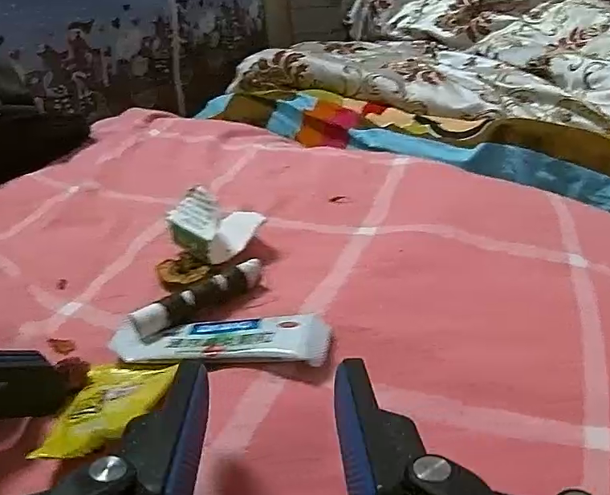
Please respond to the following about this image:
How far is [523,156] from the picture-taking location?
569mm

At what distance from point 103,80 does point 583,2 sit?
1.21 metres

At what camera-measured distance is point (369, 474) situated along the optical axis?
3.11 inches

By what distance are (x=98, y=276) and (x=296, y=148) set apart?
189 mm

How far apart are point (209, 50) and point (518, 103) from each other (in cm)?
104.9

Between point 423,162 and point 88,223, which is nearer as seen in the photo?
point 88,223

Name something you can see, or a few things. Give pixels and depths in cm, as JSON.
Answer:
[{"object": "blanket", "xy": [557, 152], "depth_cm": 55.4}]

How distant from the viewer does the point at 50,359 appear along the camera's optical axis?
0.552ft

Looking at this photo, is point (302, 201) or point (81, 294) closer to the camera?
point (81, 294)

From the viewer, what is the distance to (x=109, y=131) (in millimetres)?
418

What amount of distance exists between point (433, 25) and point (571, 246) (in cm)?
105.1

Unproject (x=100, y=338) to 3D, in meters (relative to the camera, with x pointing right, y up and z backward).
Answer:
(-0.080, -0.036, -0.181)

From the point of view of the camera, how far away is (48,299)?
0.20 metres

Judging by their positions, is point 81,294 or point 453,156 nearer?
point 81,294

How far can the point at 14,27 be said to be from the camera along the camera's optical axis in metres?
0.81

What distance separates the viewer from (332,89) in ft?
2.62

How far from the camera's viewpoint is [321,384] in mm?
152

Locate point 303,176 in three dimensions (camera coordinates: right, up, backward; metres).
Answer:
(-0.001, 0.045, -0.312)
